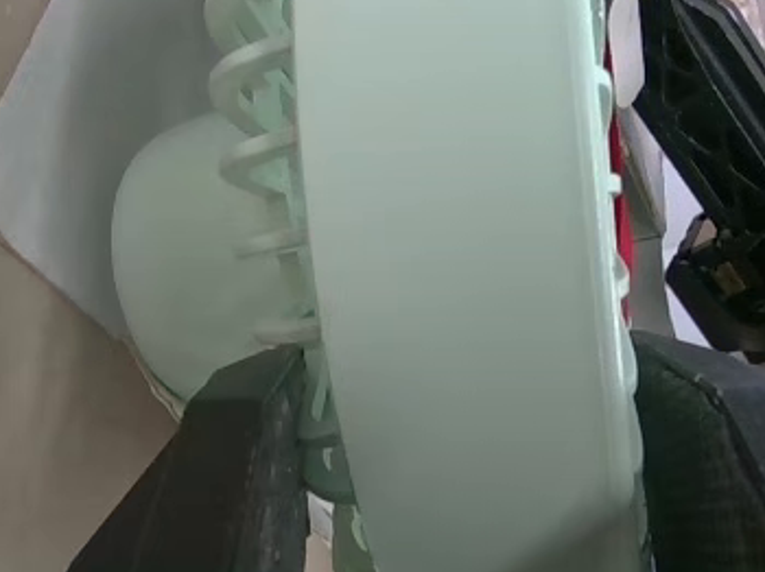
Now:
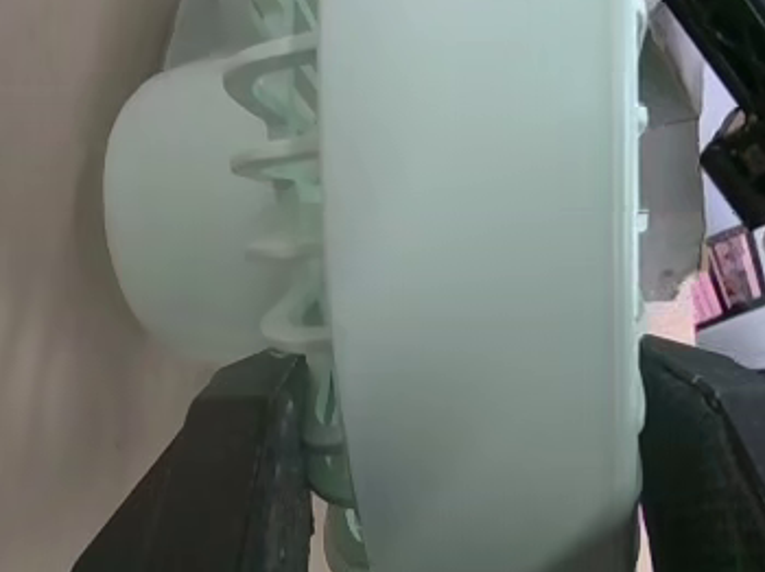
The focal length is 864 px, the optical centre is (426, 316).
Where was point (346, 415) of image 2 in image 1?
moved
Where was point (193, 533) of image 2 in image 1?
on the gripper
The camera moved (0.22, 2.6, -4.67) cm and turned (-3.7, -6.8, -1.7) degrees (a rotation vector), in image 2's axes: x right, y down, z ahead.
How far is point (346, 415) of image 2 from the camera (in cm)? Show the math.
Same point in image 1: it moved, so can't triangulate
Estimated depth ≈ 7.7 cm
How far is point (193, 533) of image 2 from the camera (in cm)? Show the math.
Same point in image 1: it moves with the camera, so can't triangulate
Estimated depth ≈ 6.4 cm
